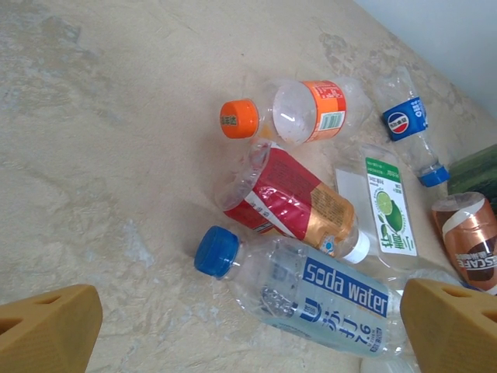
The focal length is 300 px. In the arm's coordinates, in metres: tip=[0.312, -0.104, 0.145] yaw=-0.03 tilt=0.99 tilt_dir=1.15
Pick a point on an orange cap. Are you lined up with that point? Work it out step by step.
Orange cap: pixel (238, 116)
Spot straight below the gripper: (146, 309)
Error right in the image ≈ 0.038 m
Error up in the image ≈ 0.135 m
Image right, in the arm's axes = (cos(yaw), sin(yaw)) = (cos(-0.03), sin(-0.03)) = (1.000, -0.030)
Image up, in the arm's axes = (-sin(yaw), cos(yaw)) = (0.030, 1.000)
Move = error right × image right + error up × image up = 0.038 × (1.000, -0.030) + 0.135 × (0.030, 1.000) = (0.042, 0.134) m
Goal = tip + move = (0.312, -0.104) + (0.042, 0.134) = (0.354, 0.030) m
Length of the move = √(0.042² + 0.134²) = 0.140 m
Lined up (within 0.02 m)? 0.140 ≥ 0.02, so no
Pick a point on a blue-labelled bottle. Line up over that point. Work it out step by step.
Blue-labelled bottle: pixel (300, 291)
Spot straight below the gripper: (146, 309)
Error right in the image ≈ 0.083 m
Error up in the image ≈ 0.010 m
Image right, in the arm's axes = (cos(yaw), sin(yaw)) = (cos(-0.03), sin(-0.03)) = (1.000, -0.030)
Image up, in the arm's axes = (-sin(yaw), cos(yaw)) = (0.030, 1.000)
Move = error right × image right + error up × image up = 0.083 × (1.000, -0.030) + 0.010 × (0.030, 1.000) = (0.083, 0.008) m
Goal = tip + move = (0.312, -0.104) + (0.083, 0.008) = (0.395, -0.096) m
Length of the move = √(0.083² + 0.008²) = 0.083 m
Lined up before the move (within 0.02 m)? 0.083 ≥ 0.02, so no
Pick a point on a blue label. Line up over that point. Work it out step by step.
Blue label: pixel (404, 120)
Spot straight below the gripper: (146, 309)
Error right in the image ≈ 0.273 m
Error up in the image ≈ 0.222 m
Image right, in the arm's axes = (cos(yaw), sin(yaw)) = (cos(-0.03), sin(-0.03)) = (1.000, -0.030)
Image up, in the arm's axes = (-sin(yaw), cos(yaw)) = (0.030, 1.000)
Move = error right × image right + error up × image up = 0.273 × (1.000, -0.030) + 0.222 × (0.030, 1.000) = (0.280, 0.214) m
Goal = tip + move = (0.312, -0.104) + (0.280, 0.214) = (0.592, 0.110) m
Length of the move = √(0.280² + 0.214²) = 0.352 m
Lined up before the move (within 0.02 m)? 0.352 ≥ 0.02, so no
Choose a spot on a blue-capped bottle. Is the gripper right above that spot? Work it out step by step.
Blue-capped bottle: pixel (399, 102)
Spot straight below the gripper: (146, 309)
Error right in the image ≈ 0.272 m
Error up in the image ≈ 0.248 m
Image right, in the arm's axes = (cos(yaw), sin(yaw)) = (cos(-0.03), sin(-0.03)) = (1.000, -0.030)
Image up, in the arm's axes = (-sin(yaw), cos(yaw)) = (0.030, 1.000)
Move = error right × image right + error up × image up = 0.272 × (1.000, -0.030) + 0.248 × (0.030, 1.000) = (0.279, 0.240) m
Goal = tip + move = (0.312, -0.104) + (0.279, 0.240) = (0.591, 0.136) m
Length of the move = √(0.279² + 0.240²) = 0.368 m
Lined up (within 0.02 m)? 0.368 ≥ 0.02, so no
